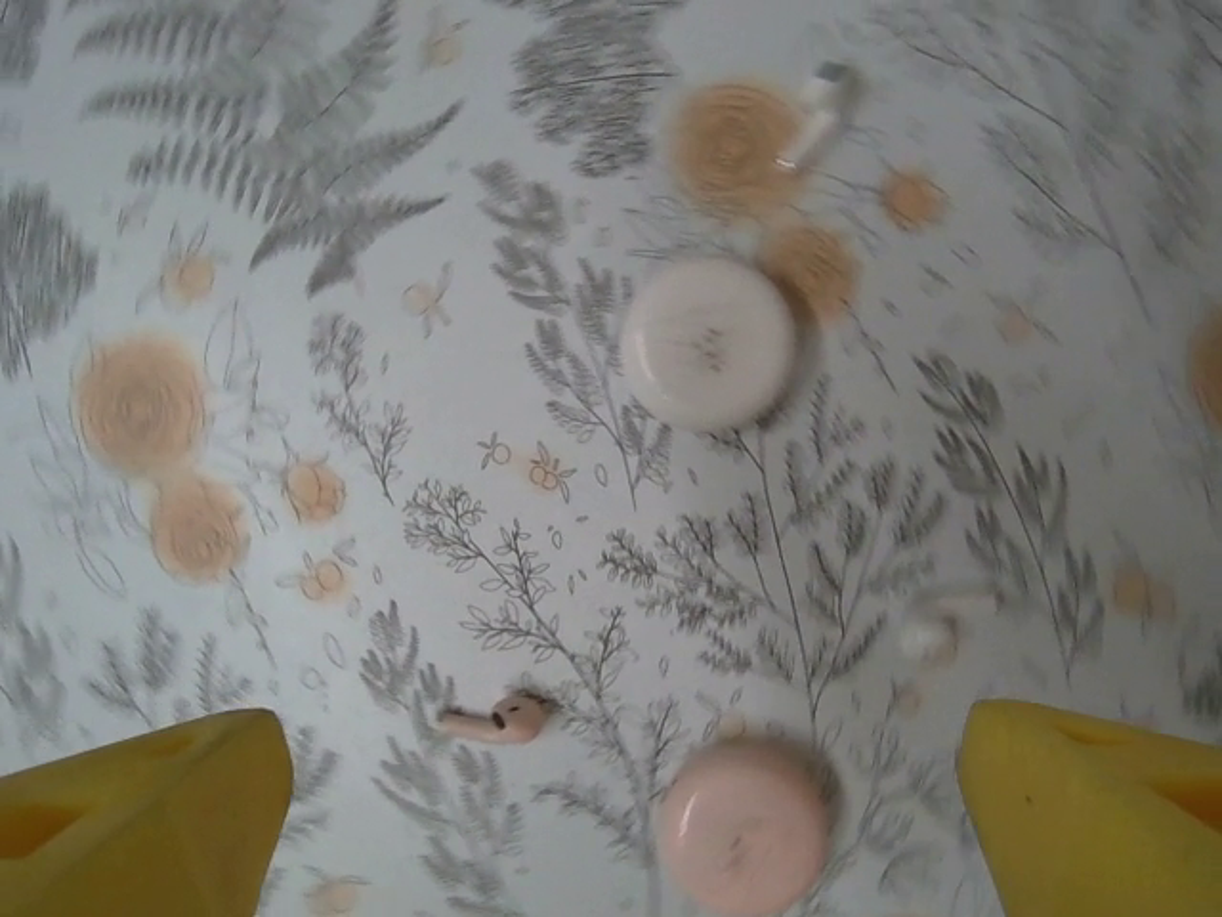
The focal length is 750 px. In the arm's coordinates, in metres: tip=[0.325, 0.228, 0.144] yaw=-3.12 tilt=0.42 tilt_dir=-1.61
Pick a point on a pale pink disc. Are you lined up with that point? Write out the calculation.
Pale pink disc: pixel (745, 812)
Going straight down, the gripper lands at: (608, 567)
Gap right in the image ≈ 0.038 m
Gap up in the image ≈ -0.068 m
Image right, in the arm's axes = (cos(yaw), sin(yaw)) = (cos(-3.12), sin(-3.12)) = (-1.000, -0.022)
Image up, in the arm's axes = (-sin(yaw), cos(yaw)) = (0.022, -1.000)
Move = gap right · image right + gap up · image up = 0.038 · (-1.000, -0.022) + (-0.068) · (0.022, -1.000) = (-0.039, 0.067) m
Target = tip + move = (0.325, 0.228) + (-0.039, 0.067) = (0.286, 0.295) m
Distance to move = √((-0.039)² + 0.067²) = 0.078 m
Lined up (within 0.02 m)? 0.078 ≥ 0.02, so no
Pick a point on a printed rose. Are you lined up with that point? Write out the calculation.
Printed rose: pixel (142, 415)
Going straight down, the gripper lands at: (608, 567)
Gap right in the image ≈ -0.140 m
Gap up in the image ≈ 0.049 m
Image right, in the arm's axes = (cos(yaw), sin(yaw)) = (cos(-3.12), sin(-3.12)) = (-1.000, -0.022)
Image up, in the arm's axes = (-sin(yaw), cos(yaw)) = (0.022, -1.000)
Move = gap right · image right + gap up · image up = -0.140 · (-1.000, -0.022) + 0.049 · (0.022, -1.000) = (0.141, -0.046) m
Target = tip + move = (0.325, 0.228) + (0.141, -0.046) = (0.466, 0.182) m
Distance to move = √(0.141² + (-0.046)²) = 0.148 m
Lined up (within 0.02 m)? 0.148 ≥ 0.02, so no
